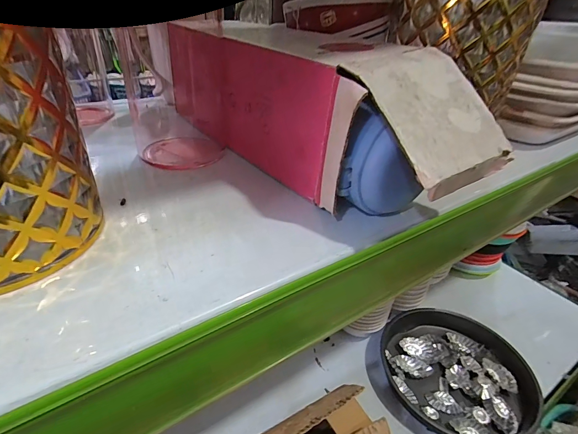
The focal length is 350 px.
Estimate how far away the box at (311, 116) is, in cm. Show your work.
Edge pixels: (174, 101), (512, 149)
Physical size ≈ 21.6 cm
Size in pixels = sqrt((512 - 174)^2 + (149 - 101)^2) = 341 px
Depth = focal length * physical size / size in pixels = 350 * 21.6 / 341 = 22.2 cm
